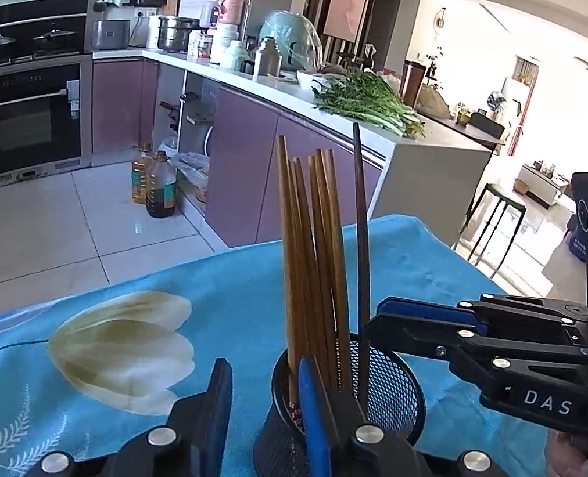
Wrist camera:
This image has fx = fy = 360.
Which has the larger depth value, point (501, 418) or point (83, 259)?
Point (83, 259).
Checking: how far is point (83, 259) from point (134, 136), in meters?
Around 1.14 m.
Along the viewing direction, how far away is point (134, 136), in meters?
Around 2.19 m.
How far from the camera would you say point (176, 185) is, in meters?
Around 1.75 m.
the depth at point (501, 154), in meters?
Around 5.23 m.
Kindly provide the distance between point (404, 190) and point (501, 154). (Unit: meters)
Around 5.61 m.
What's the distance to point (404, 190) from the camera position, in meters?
Around 0.85 m.
